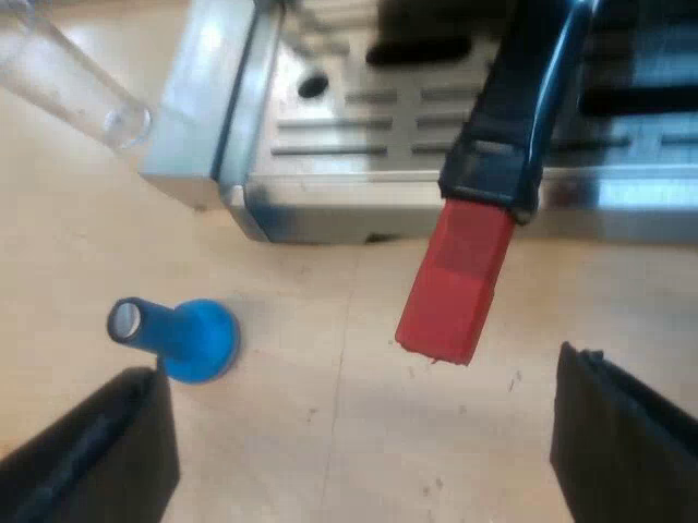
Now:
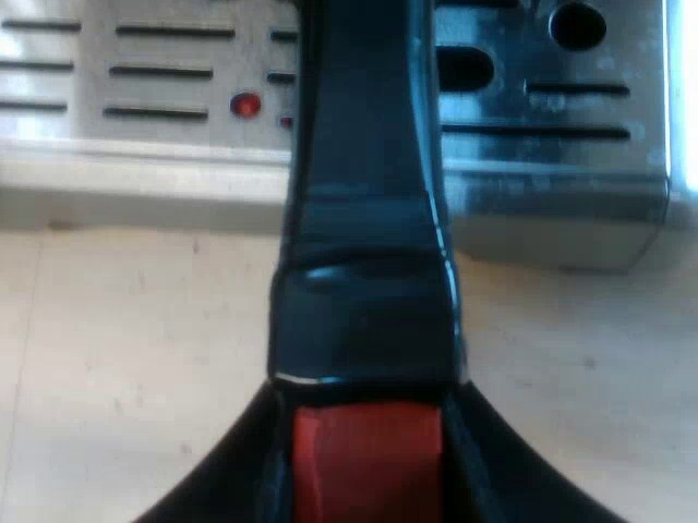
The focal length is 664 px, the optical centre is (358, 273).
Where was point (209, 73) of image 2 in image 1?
hidden
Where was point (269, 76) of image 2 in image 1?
hidden
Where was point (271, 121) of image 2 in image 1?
hidden
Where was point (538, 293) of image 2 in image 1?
out of view
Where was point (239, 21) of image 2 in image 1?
hidden
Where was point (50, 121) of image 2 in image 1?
[376, 160]
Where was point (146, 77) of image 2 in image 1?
[441, 125]
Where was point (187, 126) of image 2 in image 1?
hidden
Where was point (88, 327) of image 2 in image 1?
[390, 314]
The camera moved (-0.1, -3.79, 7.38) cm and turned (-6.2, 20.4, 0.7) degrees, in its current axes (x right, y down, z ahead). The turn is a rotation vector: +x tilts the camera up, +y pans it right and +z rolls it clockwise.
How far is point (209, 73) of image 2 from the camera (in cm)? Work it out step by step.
In image 1: hidden, so can't triangulate
Depth: about 23.3 cm
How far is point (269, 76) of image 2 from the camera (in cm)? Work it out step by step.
In image 1: hidden, so can't triangulate
Depth: about 23.2 cm
